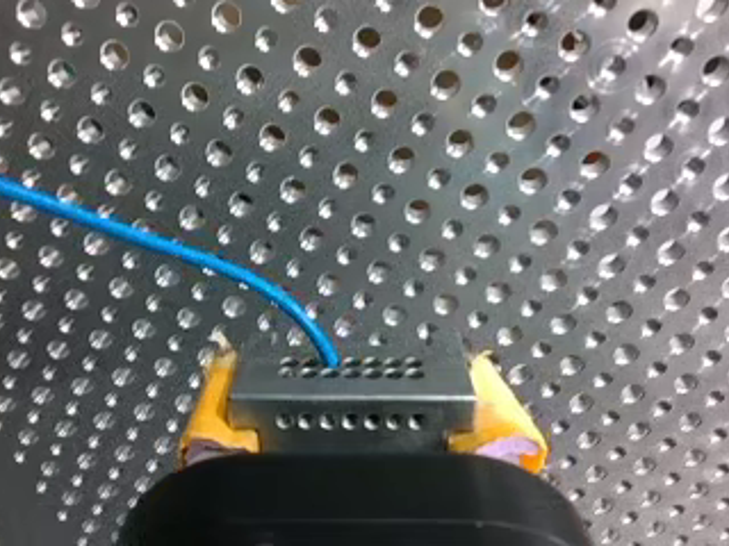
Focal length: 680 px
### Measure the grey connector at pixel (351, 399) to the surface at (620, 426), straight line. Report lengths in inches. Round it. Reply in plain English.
The surface at (620, 426) lies at a distance from the grey connector at pixel (351, 399) of about 8 in.

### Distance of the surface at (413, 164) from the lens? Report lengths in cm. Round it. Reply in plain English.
The depth of the surface at (413, 164) is 24 cm.

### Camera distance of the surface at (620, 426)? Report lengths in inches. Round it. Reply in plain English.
The surface at (620, 426) appears at a camera distance of 11 in.

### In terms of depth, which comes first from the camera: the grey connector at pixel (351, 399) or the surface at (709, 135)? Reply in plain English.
From the camera's viewpoint, the closer of the grey connector at pixel (351, 399) and the surface at (709, 135) is the grey connector at pixel (351, 399).

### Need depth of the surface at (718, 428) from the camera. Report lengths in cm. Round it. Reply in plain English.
The camera sees the surface at (718, 428) at a depth of 28 cm.

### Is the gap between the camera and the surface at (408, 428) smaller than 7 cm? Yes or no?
No

